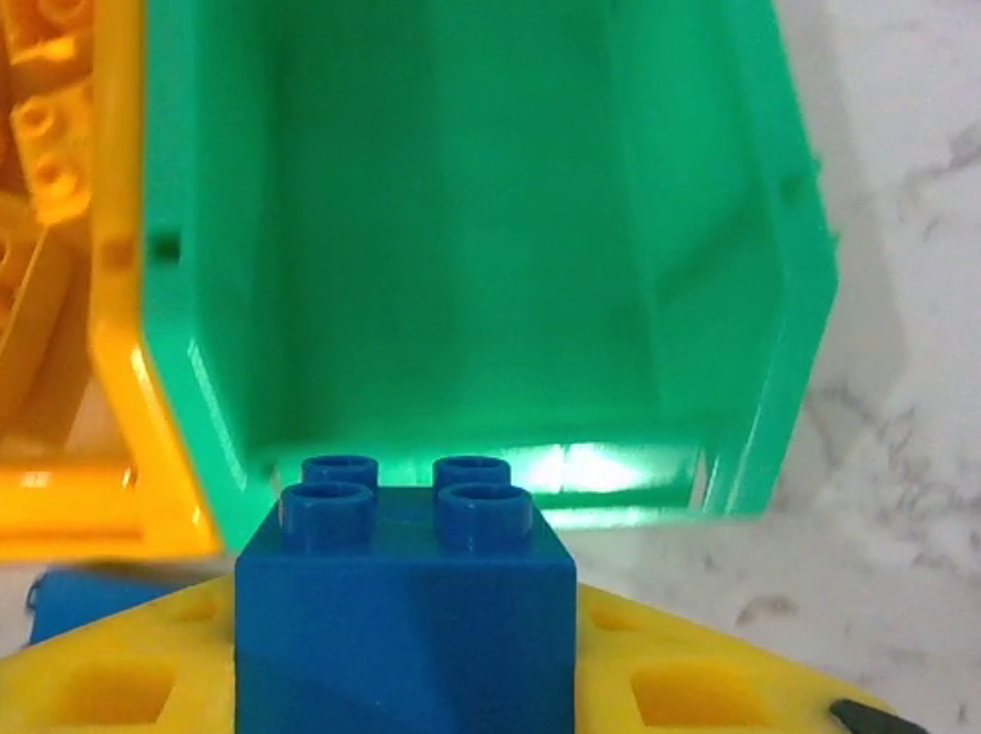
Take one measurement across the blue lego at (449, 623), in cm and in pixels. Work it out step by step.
Physical size ≈ 3.0 cm
Edge pixels: (235, 623), (573, 623)
Apparent size = 573 - 235 = 338 px
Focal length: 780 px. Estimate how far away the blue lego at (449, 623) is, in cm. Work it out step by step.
Distance = focal length * physical size / apparent size = 780 * 3.0 / 338 = 6.9 cm
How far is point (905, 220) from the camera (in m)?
0.21
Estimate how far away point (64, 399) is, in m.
0.22
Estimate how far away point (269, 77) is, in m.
0.22
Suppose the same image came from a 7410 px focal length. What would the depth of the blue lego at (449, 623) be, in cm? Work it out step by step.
Distance = focal length * physical size / apparent size = 7410 * 3.0 / 338 = 65.8 cm
